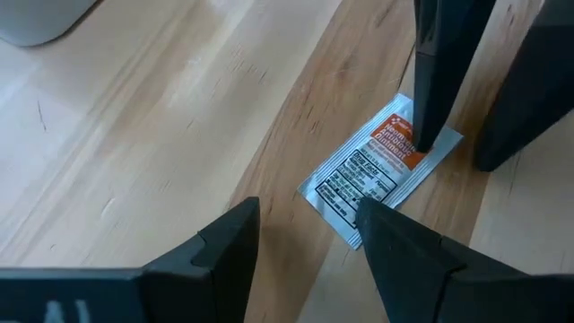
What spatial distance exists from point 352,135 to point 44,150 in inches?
5.42

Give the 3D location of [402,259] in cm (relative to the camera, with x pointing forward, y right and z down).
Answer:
(7.5, 2.9, 2.5)

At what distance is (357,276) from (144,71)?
0.131m

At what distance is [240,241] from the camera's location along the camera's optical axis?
7.5 cm

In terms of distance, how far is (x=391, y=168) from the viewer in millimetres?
111

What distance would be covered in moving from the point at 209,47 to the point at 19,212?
109mm

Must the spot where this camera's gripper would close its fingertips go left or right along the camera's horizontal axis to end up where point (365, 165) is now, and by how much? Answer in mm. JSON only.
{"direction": "right", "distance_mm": 19}

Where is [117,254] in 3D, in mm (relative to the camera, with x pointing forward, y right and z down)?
(111, -67, 35)

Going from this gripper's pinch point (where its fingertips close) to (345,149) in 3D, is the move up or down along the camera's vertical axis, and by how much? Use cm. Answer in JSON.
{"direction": "up", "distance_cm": 2.5}

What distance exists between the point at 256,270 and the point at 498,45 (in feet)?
0.448

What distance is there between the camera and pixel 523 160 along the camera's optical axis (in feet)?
0.351

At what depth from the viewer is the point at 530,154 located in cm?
10.7

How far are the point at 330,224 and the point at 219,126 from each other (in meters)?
0.062

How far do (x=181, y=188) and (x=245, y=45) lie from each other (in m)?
0.073

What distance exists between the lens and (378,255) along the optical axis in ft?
0.291

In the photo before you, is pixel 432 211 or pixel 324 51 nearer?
pixel 432 211

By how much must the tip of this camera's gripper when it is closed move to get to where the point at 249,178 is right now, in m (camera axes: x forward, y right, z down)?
(0.006, -0.026, -0.014)

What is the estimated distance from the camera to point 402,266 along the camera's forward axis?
0.247 ft

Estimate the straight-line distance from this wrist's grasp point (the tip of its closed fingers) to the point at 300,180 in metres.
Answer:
0.014

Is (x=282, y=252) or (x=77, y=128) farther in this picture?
(x=77, y=128)

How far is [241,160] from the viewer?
119 millimetres

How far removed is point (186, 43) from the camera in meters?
0.142

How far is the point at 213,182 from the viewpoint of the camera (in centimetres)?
11.7

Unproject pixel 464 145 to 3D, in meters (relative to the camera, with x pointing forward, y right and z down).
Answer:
(0.111, 0.067, -0.007)
